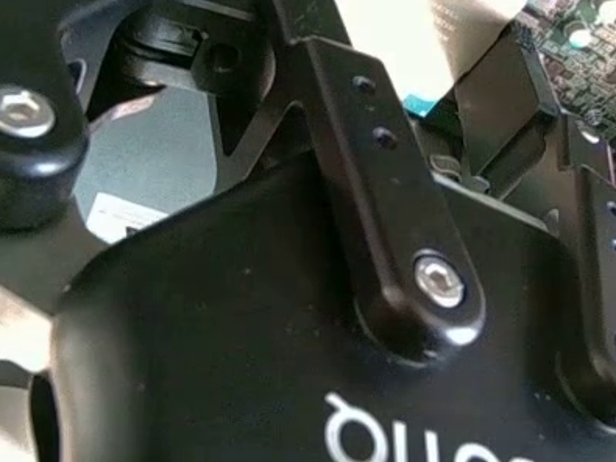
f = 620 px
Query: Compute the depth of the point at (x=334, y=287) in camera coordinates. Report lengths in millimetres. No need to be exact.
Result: 64 mm from the camera.
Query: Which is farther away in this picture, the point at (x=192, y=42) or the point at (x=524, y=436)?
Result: The more distant is the point at (x=192, y=42).
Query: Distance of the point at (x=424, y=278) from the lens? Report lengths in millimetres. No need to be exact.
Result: Close to 62 mm.
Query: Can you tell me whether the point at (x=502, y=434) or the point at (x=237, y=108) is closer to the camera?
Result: The point at (x=502, y=434).
